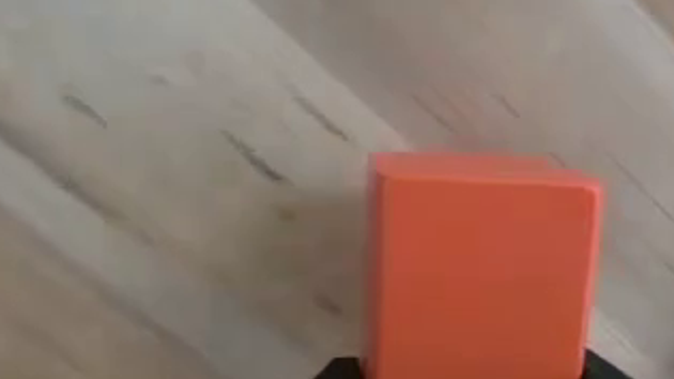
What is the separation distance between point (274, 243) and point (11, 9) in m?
0.057

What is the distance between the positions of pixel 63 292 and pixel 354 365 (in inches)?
2.44

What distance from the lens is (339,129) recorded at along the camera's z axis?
124mm

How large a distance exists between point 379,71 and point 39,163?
6.1 cm

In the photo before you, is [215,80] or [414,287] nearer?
[414,287]

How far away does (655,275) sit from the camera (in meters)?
0.130

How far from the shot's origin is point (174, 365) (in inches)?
5.29

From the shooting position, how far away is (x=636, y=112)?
0.123 m

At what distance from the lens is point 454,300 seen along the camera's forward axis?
0.085 m

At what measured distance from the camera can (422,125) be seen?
0.407ft

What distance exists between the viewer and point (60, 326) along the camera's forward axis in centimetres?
13.2

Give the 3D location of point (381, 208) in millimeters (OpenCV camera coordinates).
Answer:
(6, 3, 86)

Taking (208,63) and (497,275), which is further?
(208,63)

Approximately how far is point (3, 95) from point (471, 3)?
0.080 m

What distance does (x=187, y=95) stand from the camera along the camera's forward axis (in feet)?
0.403

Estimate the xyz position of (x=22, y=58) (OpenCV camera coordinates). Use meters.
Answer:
(-0.052, -0.021, 0.122)

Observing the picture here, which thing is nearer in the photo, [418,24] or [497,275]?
[497,275]

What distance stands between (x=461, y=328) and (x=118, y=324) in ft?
0.243

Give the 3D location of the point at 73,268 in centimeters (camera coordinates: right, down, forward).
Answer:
(-4.8, 1.5, 13.0)

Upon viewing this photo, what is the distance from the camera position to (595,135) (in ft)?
0.408
